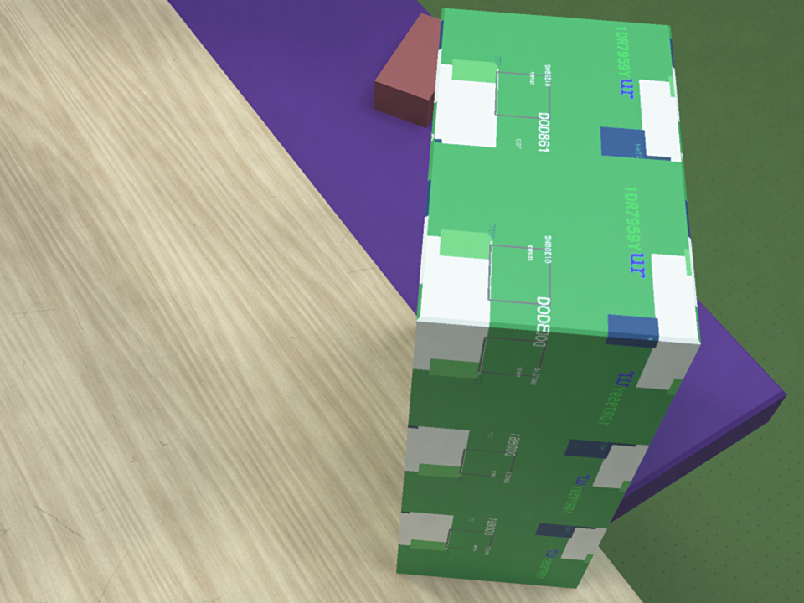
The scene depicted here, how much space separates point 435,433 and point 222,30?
306 mm

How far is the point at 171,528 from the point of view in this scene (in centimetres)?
36.9

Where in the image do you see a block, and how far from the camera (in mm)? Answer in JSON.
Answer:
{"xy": [411, 74], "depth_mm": 475}

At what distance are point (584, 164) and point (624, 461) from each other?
79 mm

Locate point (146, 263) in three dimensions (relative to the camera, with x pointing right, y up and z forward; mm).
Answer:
(-104, 15, 431)

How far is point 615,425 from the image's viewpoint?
263 mm

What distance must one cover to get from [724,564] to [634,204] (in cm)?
106.8

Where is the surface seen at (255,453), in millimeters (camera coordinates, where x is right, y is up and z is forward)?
(-53, -55, 386)

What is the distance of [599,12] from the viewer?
1733mm

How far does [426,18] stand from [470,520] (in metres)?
0.266

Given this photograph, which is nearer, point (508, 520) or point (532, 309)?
point (532, 309)

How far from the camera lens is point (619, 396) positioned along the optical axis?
9.86 inches

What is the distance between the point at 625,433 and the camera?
26.6 cm

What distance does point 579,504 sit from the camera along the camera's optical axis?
0.303 metres

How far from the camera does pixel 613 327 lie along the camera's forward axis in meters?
0.230

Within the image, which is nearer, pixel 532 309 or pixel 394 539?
pixel 532 309

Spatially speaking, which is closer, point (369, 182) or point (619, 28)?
point (619, 28)

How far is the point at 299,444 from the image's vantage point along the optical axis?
0.389 meters
